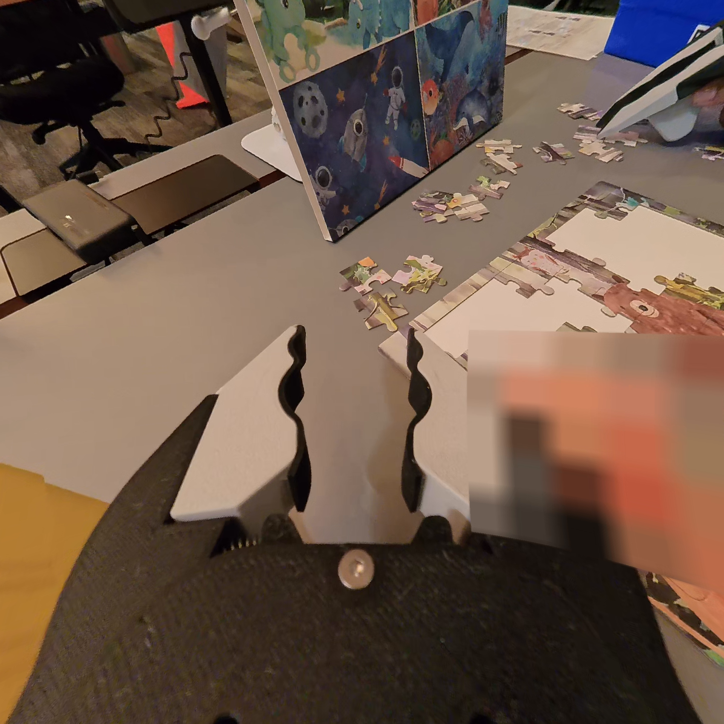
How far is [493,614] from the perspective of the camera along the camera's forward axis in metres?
0.04

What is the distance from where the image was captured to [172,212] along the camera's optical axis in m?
0.33

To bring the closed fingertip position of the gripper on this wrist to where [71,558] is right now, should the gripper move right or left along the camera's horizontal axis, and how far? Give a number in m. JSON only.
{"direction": "left", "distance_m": 0.118}

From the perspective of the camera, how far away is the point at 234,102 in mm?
2270

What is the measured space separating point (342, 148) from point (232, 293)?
0.15 meters

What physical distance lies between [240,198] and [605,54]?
61.4cm

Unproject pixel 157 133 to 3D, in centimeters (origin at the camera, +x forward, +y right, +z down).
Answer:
(208.1, -140.4, -156.7)

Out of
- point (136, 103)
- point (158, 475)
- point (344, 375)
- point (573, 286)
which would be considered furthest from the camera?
point (136, 103)

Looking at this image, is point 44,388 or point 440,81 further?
point 440,81

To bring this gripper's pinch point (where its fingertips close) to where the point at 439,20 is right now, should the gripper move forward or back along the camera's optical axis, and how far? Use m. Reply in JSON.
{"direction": "forward", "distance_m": 0.116}

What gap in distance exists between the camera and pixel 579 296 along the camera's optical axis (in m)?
0.23

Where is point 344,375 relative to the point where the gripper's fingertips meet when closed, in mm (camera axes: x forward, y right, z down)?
(57, -12, 24)

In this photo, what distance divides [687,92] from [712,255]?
173mm

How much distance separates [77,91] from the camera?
1.32 m

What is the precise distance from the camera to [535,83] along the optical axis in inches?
17.31

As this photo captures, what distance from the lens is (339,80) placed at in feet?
0.75

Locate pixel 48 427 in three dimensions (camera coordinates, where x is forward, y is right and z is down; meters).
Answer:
(0.203, -0.209, 0.043)

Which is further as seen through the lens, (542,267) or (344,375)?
(542,267)

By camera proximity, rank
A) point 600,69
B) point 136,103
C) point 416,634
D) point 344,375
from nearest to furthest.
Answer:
1. point 416,634
2. point 344,375
3. point 600,69
4. point 136,103

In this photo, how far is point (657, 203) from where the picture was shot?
0.28 metres

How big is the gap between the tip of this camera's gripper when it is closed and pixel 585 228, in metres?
0.26

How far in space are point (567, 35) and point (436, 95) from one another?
0.48 m

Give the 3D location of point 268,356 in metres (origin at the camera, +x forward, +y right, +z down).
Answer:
(0.111, -0.034, -0.002)

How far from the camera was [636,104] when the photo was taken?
31.2 cm

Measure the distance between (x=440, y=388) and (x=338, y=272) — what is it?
193 millimetres

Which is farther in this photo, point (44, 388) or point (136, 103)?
point (136, 103)

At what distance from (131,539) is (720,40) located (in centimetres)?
55.9
